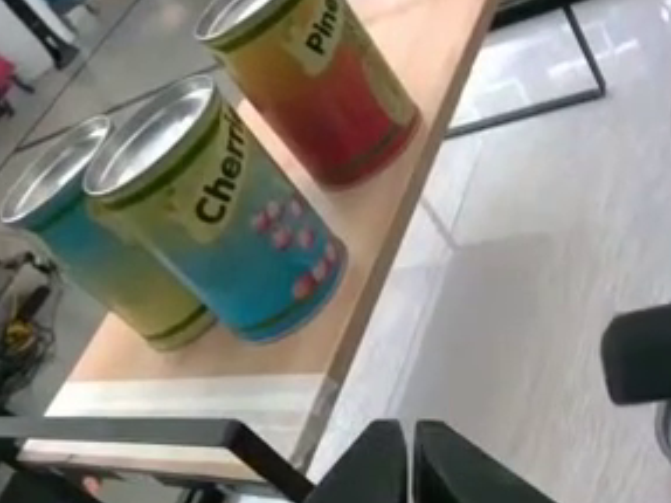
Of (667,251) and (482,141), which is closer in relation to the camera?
(667,251)

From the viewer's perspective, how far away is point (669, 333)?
8.05 inches

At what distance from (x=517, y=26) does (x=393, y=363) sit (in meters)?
0.375

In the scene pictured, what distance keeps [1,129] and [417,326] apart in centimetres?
539.0

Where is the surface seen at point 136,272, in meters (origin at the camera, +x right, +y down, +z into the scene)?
(-0.091, 0.010, 0.350)

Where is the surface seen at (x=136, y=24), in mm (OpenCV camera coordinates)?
(-1332, -1509, 5236)

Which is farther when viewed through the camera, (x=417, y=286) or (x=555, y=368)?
(x=417, y=286)

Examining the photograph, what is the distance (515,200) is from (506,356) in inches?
5.61

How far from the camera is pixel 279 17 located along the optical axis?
333 mm

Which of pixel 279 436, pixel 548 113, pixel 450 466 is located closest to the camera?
pixel 450 466

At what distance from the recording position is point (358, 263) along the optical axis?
338 millimetres

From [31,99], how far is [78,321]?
9.965ft

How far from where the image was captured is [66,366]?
2.752 meters

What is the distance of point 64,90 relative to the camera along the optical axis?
17.132 ft

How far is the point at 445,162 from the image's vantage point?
631mm

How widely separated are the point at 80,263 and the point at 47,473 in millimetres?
126

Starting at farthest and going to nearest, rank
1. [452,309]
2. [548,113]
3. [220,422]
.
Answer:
[548,113], [452,309], [220,422]

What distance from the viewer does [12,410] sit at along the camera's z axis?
2761 millimetres

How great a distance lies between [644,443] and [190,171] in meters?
0.249

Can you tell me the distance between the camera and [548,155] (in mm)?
560

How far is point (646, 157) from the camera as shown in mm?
499

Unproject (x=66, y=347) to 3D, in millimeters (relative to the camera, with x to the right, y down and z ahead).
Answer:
(-1023, 367, 2866)

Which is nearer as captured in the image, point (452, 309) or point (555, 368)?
point (555, 368)
